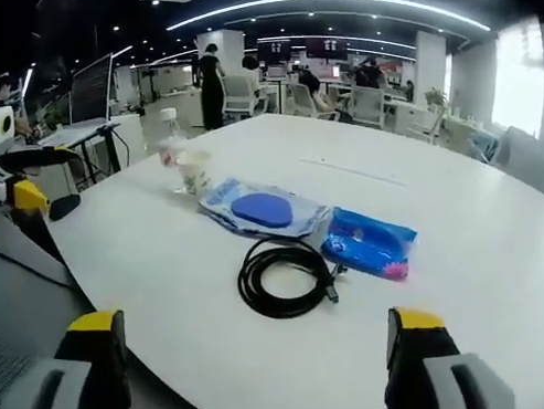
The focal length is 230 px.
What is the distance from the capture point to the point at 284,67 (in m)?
3.277

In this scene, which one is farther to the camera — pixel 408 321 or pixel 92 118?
pixel 92 118

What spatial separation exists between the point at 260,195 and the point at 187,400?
34.7cm

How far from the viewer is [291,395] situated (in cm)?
15.6

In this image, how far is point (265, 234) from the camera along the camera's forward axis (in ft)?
1.128

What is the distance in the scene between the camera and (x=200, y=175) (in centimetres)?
41.2

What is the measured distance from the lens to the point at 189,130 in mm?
4111

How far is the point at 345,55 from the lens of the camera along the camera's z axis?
2607 millimetres

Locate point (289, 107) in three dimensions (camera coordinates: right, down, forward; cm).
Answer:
(30.6, -157.8, 357.8)

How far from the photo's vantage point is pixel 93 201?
44.2cm

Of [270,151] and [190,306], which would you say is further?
[270,151]

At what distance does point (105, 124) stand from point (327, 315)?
784 millimetres

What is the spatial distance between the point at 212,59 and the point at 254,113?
1255mm

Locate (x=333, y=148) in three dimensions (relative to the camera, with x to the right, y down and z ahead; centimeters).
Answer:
(19.8, -17.8, 71.1)

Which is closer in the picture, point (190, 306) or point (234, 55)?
point (190, 306)

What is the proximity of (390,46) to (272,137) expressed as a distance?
5.893 m

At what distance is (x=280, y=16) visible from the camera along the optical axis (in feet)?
14.277

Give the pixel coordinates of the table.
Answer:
[471, 317]
